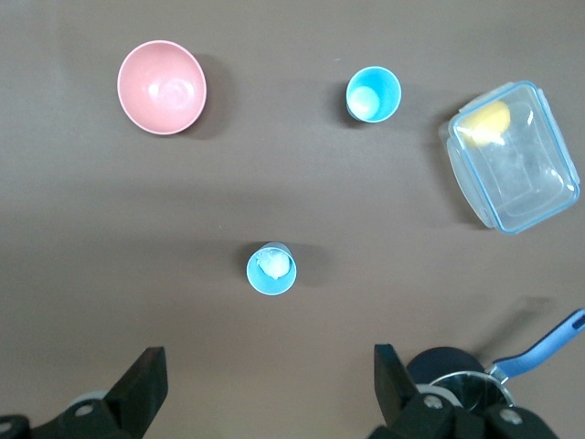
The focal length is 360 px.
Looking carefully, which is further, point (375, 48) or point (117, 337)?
point (117, 337)

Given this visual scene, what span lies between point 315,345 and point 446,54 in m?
0.541

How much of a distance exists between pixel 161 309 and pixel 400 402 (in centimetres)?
60.9

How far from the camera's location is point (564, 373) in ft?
2.125

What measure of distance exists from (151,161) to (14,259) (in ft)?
1.034

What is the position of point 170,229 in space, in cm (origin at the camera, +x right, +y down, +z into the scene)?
(-21.7, 1.4, 61.6)

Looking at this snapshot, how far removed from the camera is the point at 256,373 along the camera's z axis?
66.5 cm

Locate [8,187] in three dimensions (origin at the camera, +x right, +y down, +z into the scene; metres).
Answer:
(-0.496, -0.057, 0.607)

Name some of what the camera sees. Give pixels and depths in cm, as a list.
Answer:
- brighter blue cup (373,95): 56.3 cm
- grey-blue cup (271,268): 61.7 cm

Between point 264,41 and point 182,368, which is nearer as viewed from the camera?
point 264,41

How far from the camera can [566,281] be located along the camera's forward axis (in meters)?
0.618

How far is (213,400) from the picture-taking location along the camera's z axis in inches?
26.65

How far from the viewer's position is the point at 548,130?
0.512 meters

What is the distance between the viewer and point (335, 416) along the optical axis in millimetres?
679

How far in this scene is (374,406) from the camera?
0.673m

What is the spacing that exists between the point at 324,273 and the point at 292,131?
0.250 metres

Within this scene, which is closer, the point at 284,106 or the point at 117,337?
the point at 284,106

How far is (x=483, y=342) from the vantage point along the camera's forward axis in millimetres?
644
